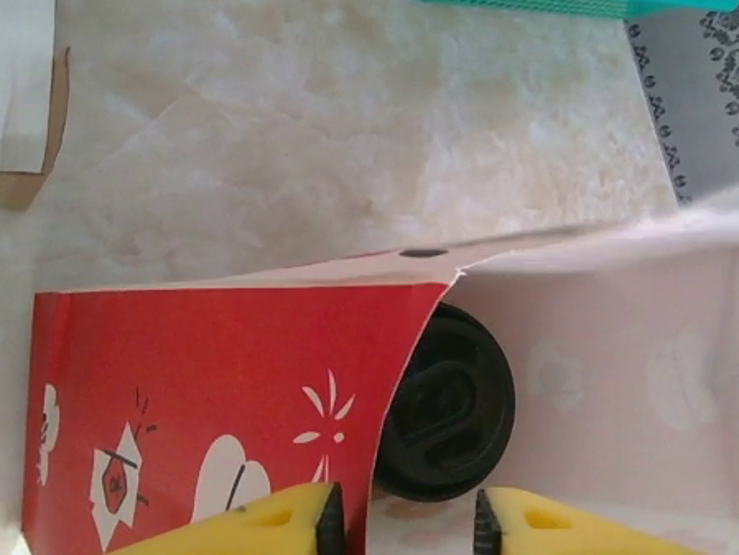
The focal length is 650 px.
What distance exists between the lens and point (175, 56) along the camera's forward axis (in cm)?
37.0

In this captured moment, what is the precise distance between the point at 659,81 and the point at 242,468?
2.384 ft

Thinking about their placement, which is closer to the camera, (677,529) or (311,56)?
(677,529)

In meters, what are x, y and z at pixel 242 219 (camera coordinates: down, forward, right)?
(-0.033, 0.380, -0.073)

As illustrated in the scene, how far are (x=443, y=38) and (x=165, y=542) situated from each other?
47.5 cm

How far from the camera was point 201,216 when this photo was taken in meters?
0.36

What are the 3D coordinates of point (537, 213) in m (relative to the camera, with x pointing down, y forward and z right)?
(-0.053, 0.525, 0.138)

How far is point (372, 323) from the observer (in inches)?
4.05

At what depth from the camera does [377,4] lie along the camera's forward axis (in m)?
0.46

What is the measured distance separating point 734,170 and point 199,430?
0.70 meters

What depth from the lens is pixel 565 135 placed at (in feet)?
1.84

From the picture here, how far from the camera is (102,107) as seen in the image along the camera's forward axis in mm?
344

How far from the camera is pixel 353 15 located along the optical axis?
17.54 inches

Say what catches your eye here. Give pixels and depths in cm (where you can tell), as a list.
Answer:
- takeout coffee [446, 404]
- red printed bag wall [203, 389]: 15.0 cm

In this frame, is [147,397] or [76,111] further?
[76,111]

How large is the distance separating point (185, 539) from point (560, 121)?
0.55m

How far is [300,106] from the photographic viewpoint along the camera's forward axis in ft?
1.35

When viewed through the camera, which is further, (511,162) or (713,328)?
(511,162)
